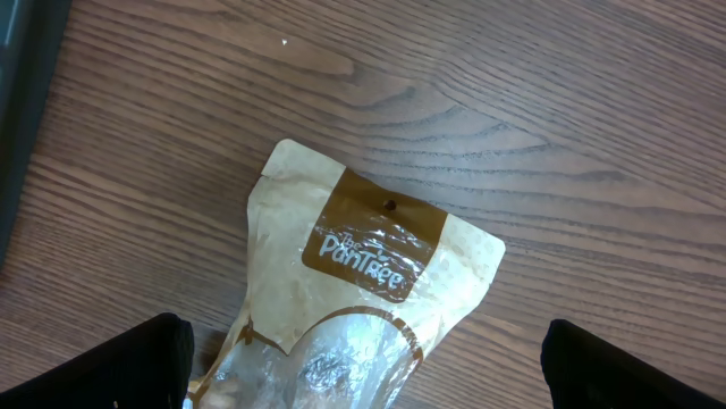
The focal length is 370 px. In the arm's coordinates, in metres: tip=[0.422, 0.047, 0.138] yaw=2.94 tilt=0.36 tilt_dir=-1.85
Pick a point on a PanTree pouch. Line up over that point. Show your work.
PanTree pouch: pixel (363, 261)
Where the gripper would land: (357, 243)
Error right in the picture ≈ 0.004 m
Error up in the picture ≈ -0.011 m
Picture right, in the arm's axes = (cos(yaw), sin(yaw)) = (cos(2.94), sin(2.94)) = (-0.980, 0.200)
Picture up, in the arm's axes = (-sin(yaw), cos(yaw)) = (-0.200, -0.980)
Move = error right × picture right + error up × picture up = 0.004 × (-0.980, 0.200) + (-0.011) × (-0.200, -0.980) = (-0.002, 0.012) m
Goal = tip + move = (0.422, 0.047) + (-0.002, 0.012) = (0.420, 0.059) m
Distance to move = √((-0.002)² + 0.012²) = 0.012 m
Already lined up (within 0.02 m)? 0.012 < 0.02, so yes
